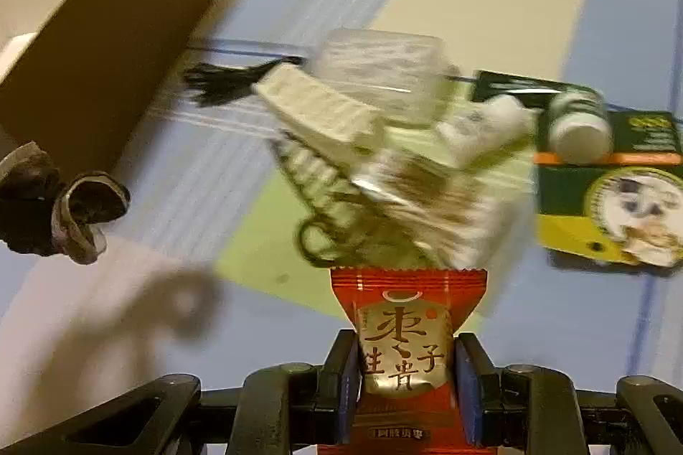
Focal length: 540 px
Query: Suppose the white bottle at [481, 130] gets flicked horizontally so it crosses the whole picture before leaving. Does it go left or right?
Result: Left.
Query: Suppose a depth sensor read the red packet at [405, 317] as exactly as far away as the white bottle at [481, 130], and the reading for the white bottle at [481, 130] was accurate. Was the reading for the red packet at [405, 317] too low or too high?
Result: Too high.
